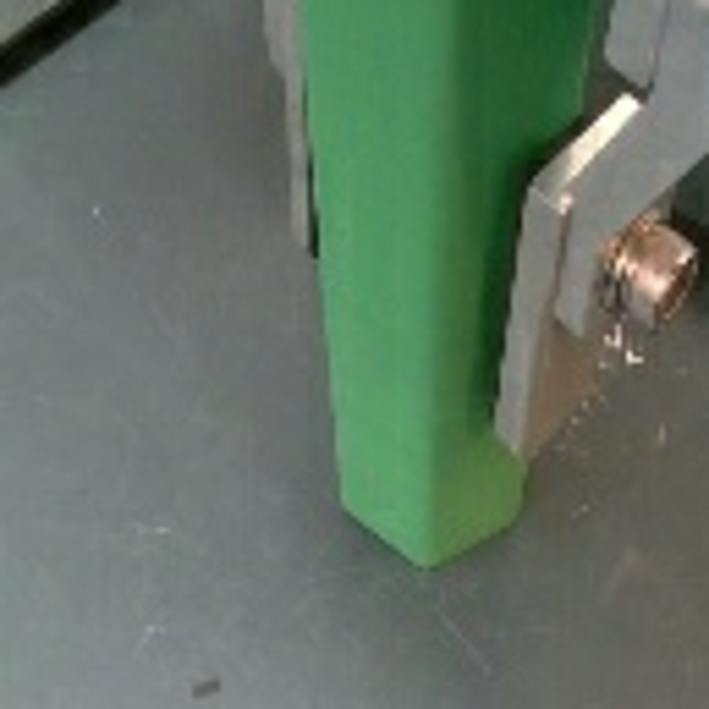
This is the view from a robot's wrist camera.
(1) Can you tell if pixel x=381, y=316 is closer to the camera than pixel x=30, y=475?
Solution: Yes.
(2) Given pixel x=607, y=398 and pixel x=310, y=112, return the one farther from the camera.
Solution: pixel x=607, y=398
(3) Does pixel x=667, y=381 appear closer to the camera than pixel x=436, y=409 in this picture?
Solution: No.
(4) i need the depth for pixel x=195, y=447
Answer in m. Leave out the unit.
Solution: 0.19
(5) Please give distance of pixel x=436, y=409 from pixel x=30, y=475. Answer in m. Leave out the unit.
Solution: 0.10
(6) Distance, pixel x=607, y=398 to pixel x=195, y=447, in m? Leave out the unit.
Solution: 0.09
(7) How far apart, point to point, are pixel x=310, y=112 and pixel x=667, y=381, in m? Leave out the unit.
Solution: 0.10
